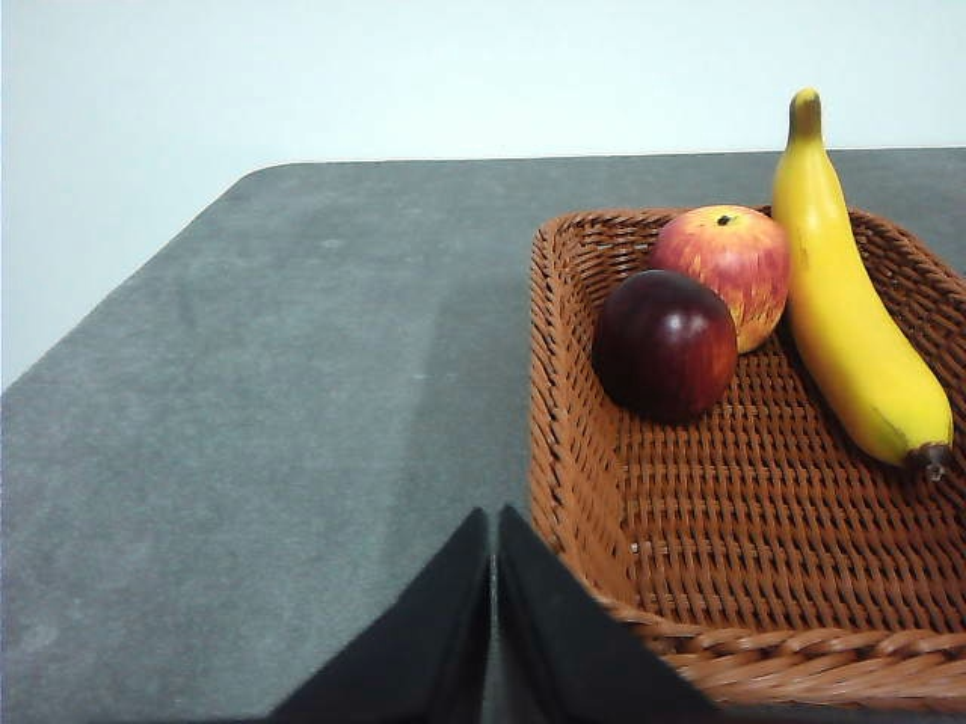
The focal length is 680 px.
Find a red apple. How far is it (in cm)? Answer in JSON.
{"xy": [732, 267], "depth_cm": 32.1}
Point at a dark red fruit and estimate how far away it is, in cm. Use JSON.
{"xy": [664, 344], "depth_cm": 28.6}
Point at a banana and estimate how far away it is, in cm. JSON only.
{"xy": [853, 309], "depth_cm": 31.5}
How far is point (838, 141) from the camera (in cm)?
68.8
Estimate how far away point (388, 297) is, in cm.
44.7
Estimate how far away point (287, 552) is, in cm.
26.8
